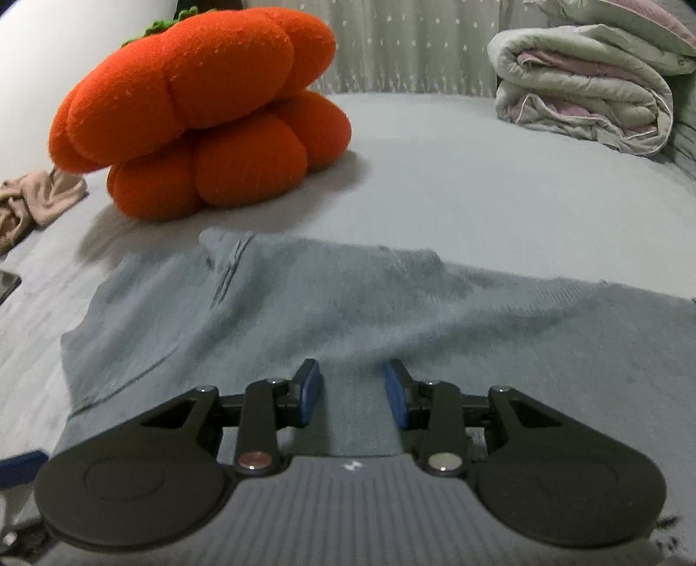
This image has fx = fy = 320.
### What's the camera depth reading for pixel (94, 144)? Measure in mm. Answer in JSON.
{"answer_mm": 201}

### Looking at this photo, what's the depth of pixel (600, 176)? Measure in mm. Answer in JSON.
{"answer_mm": 348}

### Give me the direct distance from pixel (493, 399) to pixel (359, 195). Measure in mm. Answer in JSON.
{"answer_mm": 266}

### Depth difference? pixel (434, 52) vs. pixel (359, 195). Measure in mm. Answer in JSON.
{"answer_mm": 1217}

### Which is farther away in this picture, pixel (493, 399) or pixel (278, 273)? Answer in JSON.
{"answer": "pixel (278, 273)"}

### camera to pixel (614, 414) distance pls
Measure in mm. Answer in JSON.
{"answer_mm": 109}

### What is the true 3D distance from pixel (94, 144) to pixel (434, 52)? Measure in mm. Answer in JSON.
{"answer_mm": 2022}

